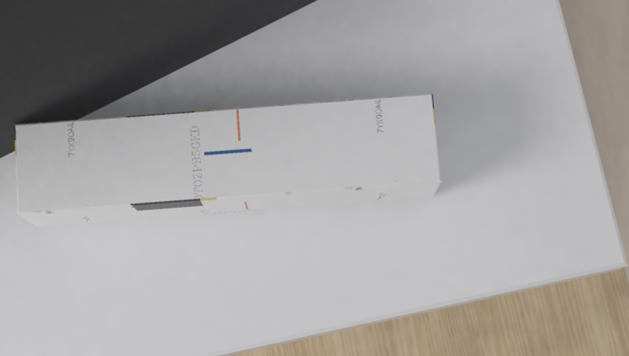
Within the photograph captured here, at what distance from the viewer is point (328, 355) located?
1.342 m

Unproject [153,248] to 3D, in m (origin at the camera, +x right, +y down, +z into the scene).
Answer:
(-0.079, 0.035, 0.625)

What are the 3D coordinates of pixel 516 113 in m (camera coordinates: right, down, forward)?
(0.101, -0.032, 0.637)

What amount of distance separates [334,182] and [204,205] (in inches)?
2.54

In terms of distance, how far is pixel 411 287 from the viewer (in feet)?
2.041

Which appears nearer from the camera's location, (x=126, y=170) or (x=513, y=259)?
(x=126, y=170)

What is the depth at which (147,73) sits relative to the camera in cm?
62.0

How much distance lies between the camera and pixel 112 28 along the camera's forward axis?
1.763ft

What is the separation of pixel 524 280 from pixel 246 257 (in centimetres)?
13.7

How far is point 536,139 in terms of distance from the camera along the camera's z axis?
0.635 m

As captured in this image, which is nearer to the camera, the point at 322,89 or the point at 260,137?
the point at 260,137

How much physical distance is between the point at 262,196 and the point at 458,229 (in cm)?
10.4

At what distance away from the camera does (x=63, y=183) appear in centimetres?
58.5

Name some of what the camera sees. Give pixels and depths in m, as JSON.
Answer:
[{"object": "box", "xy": [227, 160], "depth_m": 0.587}]

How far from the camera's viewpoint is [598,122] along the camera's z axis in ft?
4.392

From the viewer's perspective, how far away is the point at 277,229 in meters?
0.627

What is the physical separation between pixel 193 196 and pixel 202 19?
0.267ft
